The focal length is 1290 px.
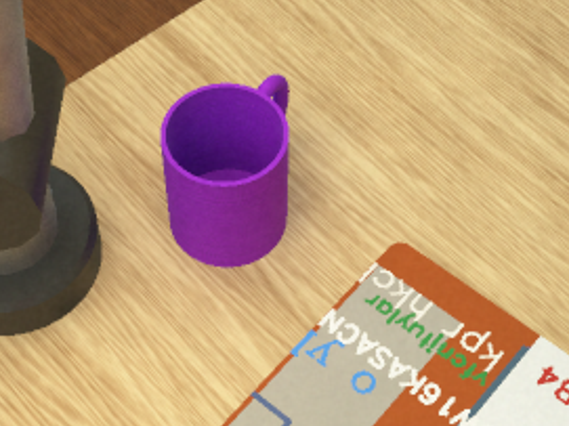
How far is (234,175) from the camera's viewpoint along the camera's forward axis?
0.815m

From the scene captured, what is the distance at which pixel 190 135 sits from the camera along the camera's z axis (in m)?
0.773

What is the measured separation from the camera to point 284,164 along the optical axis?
2.404ft

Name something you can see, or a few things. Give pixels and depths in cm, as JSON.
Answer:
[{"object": "mug", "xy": [225, 152], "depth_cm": 80.2}]

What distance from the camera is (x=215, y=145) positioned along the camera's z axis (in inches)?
31.28

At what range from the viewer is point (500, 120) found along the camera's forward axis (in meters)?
0.846

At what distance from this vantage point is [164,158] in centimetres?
72.5

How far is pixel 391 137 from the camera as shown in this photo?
83.7cm

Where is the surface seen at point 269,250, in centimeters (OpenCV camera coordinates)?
(-0.9, 2.3, 78.7)

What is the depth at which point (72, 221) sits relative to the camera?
0.757 m
